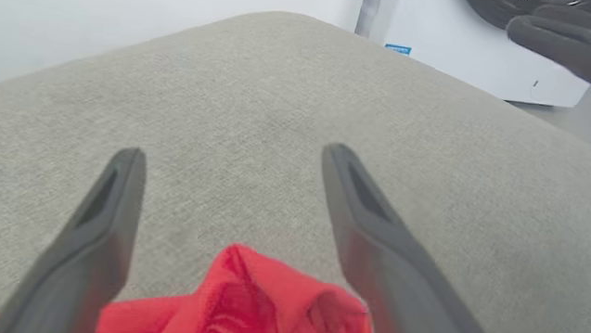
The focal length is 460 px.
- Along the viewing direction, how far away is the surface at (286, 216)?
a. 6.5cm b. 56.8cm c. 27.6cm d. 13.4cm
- c
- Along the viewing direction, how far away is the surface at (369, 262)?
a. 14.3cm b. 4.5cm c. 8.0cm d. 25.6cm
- c
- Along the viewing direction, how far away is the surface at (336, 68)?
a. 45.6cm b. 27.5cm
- a
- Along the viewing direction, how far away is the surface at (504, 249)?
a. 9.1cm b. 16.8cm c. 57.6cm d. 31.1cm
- d
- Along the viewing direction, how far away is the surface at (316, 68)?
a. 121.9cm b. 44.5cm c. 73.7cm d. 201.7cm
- b
